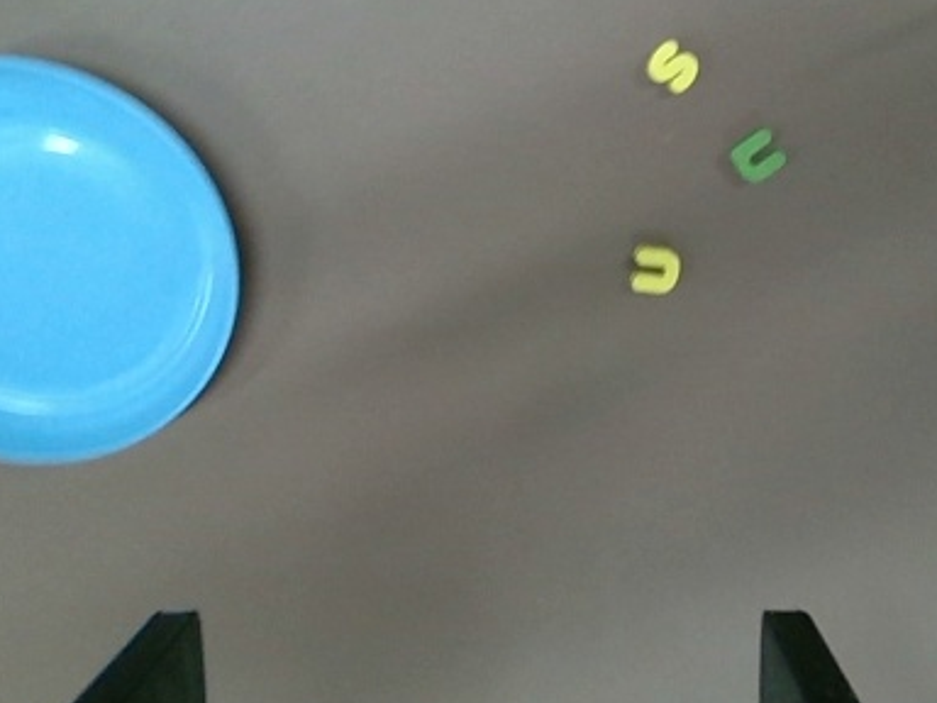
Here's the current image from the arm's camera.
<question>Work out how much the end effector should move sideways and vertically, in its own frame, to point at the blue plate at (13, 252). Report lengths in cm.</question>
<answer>24.9 left, 4.7 up</answer>
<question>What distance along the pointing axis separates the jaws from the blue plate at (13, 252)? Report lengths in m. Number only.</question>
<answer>0.299</answer>
